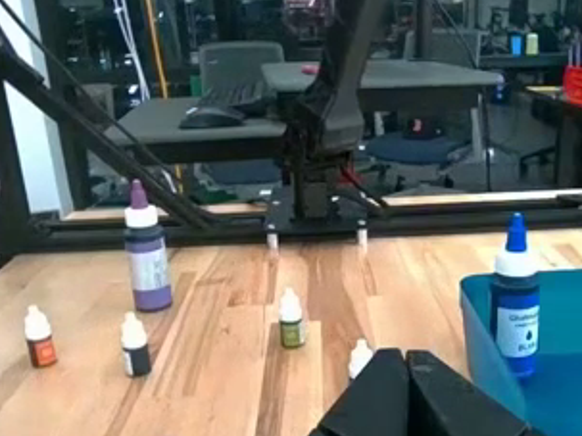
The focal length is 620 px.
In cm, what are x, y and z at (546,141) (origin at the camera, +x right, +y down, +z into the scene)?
(150.6, -45.3, 361.2)

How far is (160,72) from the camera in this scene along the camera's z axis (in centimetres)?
367.2

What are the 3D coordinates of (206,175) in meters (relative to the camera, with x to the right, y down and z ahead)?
(-0.164, -0.082, 1.266)

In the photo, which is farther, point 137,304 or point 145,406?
point 137,304

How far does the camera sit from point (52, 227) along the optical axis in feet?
2.651

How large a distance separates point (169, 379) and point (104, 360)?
0.068 metres

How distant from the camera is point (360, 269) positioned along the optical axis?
66.3 centimetres

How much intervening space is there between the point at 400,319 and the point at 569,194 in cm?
43.6

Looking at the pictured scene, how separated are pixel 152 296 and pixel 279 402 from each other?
20.4cm

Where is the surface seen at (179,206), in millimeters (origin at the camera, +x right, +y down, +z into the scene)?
(-137, -13, 795)

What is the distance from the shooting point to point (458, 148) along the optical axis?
134.86 inches

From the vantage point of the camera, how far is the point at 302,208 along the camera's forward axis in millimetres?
764

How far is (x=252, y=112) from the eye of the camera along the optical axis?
1295 millimetres

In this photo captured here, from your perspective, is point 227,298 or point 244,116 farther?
point 244,116

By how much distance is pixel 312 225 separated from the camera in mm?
754

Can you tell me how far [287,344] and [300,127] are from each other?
11.66 inches

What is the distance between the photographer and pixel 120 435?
0.410 metres

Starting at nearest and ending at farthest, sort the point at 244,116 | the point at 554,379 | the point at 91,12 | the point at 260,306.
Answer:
the point at 554,379 → the point at 260,306 → the point at 244,116 → the point at 91,12

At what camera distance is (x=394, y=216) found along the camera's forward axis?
0.803m

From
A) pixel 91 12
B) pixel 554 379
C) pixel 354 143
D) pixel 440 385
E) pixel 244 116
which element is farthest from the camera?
pixel 91 12

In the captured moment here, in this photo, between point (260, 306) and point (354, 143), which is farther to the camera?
point (354, 143)

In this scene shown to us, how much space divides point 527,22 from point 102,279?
3.575m

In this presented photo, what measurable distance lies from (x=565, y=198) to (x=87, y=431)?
2.224 ft
